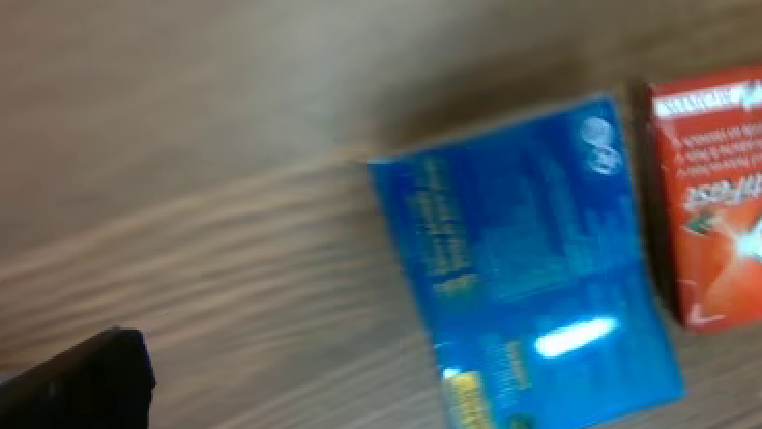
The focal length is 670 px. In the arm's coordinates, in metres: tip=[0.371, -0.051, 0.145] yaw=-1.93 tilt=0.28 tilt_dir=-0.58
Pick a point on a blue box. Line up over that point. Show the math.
Blue box: pixel (510, 199)
Going straight down, the gripper lands at: (437, 175)
Error right in the image ≈ 0.022 m
Error up in the image ≈ -0.008 m
Image right, in the arm's axes = (cos(yaw), sin(yaw)) = (cos(-1.93), sin(-1.93)) = (-0.352, -0.936)
Image up, in the arm's axes = (-sin(yaw), cos(yaw)) = (0.936, -0.352)
Move = error right × image right + error up × image up = 0.022 × (-0.352, -0.936) + (-0.008) × (0.936, -0.352) = (-0.015, -0.018) m
Goal = tip + move = (0.371, -0.051) + (-0.015, -0.018) = (0.356, -0.069) m
Distance to move = √((-0.015)² + (-0.018)²) = 0.023 m
Already lined up (within 0.02 m)? 0.023 ≥ 0.02, so no
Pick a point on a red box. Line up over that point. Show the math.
Red box: pixel (758, 125)
Going straight down, the gripper lands at: (437, 175)
Error right in the image ≈ 0.102 m
Error up in the image ≈ 0.016 m
Image right, in the arm's axes = (cos(yaw), sin(yaw)) = (cos(-1.93), sin(-1.93)) = (-0.352, -0.936)
Image up, in the arm's axes = (-sin(yaw), cos(yaw)) = (0.936, -0.352)
Move = error right × image right + error up × image up = 0.102 × (-0.352, -0.936) + 0.016 × (0.936, -0.352) = (-0.021, -0.101) m
Goal = tip + move = (0.371, -0.051) + (-0.021, -0.101) = (0.350, -0.152) m
Distance to move = √((-0.021)² + (-0.101)²) = 0.103 m
Already lined up (within 0.02 m)? 0.103 ≥ 0.02, so no
